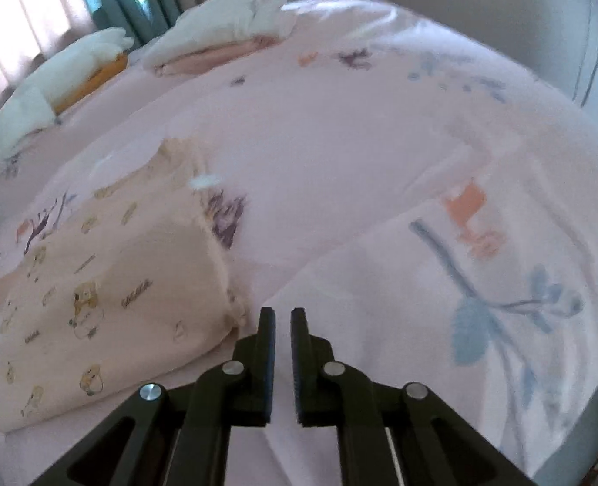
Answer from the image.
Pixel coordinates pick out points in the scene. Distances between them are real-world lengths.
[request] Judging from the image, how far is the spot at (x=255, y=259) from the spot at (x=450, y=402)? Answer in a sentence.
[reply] distance from the spot at (x=255, y=259) to the spot at (x=450, y=402) is roughly 13.4 centimetres
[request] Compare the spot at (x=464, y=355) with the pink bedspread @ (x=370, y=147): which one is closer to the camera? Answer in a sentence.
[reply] Of the pink bedspread @ (x=370, y=147) and the spot at (x=464, y=355), the one nearer the lens is the spot at (x=464, y=355).
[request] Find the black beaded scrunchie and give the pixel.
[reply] I can't answer that: there isn't a black beaded scrunchie in the photo.
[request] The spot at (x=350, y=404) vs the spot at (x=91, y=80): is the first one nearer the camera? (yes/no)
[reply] yes
